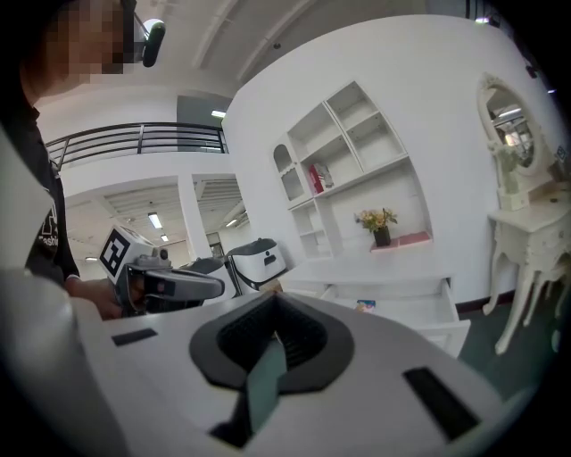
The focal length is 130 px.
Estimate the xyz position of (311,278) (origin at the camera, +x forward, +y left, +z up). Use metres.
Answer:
(0.800, -0.198, -0.315)

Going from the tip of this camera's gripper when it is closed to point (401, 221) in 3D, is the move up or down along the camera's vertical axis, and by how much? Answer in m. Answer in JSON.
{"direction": "up", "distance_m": 0.095}

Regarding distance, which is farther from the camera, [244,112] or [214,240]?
[214,240]

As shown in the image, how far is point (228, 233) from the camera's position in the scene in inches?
261.18

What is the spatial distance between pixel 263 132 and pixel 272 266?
1662 mm

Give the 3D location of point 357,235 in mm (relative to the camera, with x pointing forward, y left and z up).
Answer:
(1053, -656, -65)

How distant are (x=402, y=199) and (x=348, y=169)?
0.480m

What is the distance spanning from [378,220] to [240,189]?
6.844 ft

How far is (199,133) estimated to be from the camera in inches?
84.88

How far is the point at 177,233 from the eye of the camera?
4900 mm

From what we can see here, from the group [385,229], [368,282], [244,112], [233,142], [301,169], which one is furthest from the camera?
[233,142]

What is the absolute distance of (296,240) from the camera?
5.105 feet

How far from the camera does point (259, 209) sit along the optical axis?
195.1 centimetres

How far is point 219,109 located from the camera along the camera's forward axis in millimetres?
3601

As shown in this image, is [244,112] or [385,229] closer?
[385,229]

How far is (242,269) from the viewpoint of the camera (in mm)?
1330

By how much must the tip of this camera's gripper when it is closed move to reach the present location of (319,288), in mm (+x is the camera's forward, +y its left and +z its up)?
(615, -236, -300)

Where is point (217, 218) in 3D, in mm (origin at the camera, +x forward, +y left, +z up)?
(5083, 2497, 372)

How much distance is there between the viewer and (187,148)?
201.9cm

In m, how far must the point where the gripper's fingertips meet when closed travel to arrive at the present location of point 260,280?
1.272

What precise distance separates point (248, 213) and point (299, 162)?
1399mm

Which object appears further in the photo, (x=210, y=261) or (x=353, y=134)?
(x=210, y=261)

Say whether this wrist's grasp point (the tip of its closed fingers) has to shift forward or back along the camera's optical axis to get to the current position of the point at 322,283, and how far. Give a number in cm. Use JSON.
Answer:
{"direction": "forward", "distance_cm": 59.5}

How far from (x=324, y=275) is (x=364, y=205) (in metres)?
0.647

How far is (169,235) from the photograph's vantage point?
15.188 ft

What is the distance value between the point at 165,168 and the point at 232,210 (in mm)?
3342

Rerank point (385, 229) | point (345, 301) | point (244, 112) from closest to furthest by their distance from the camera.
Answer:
point (345, 301), point (385, 229), point (244, 112)
